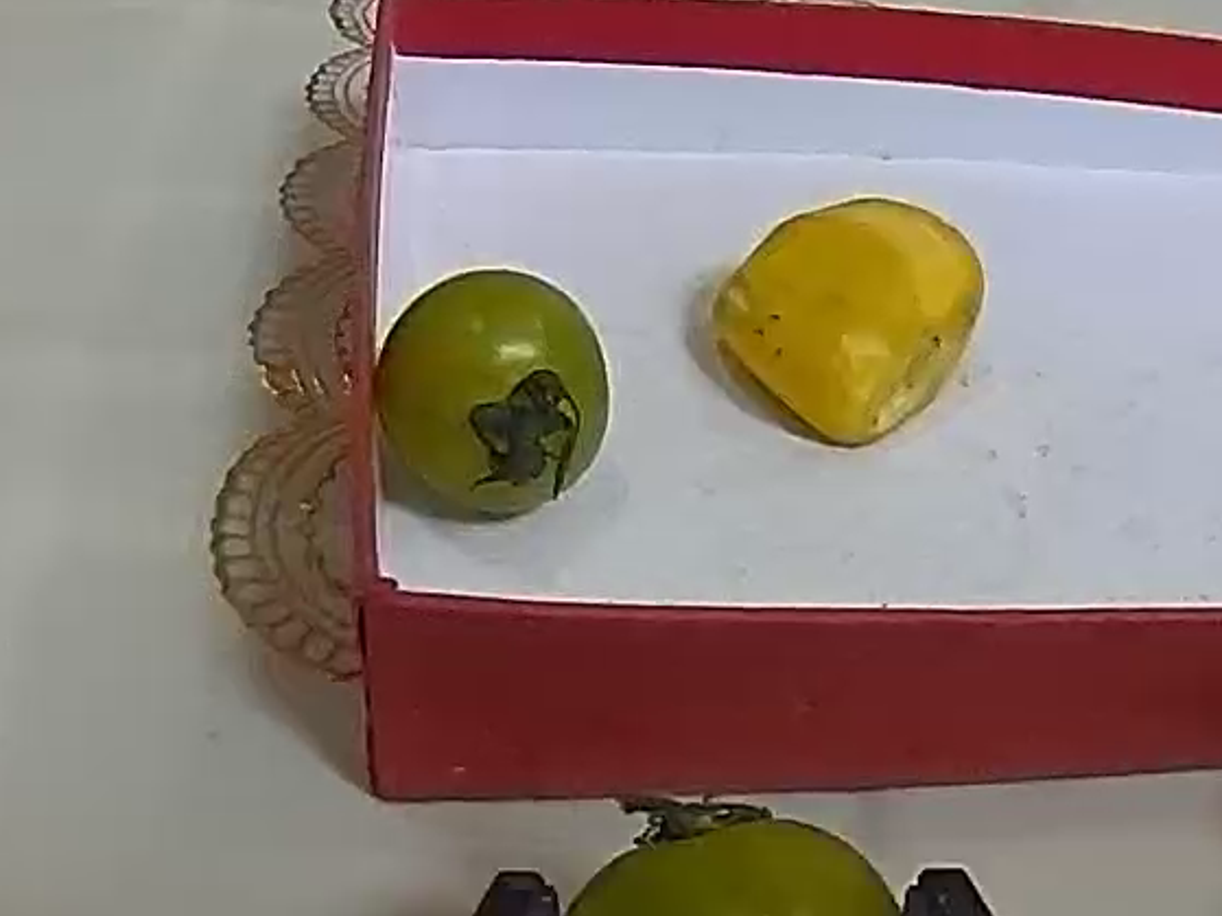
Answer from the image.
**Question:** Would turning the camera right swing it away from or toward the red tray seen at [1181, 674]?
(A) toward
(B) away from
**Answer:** A

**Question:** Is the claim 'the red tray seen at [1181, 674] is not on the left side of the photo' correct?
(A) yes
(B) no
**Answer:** A

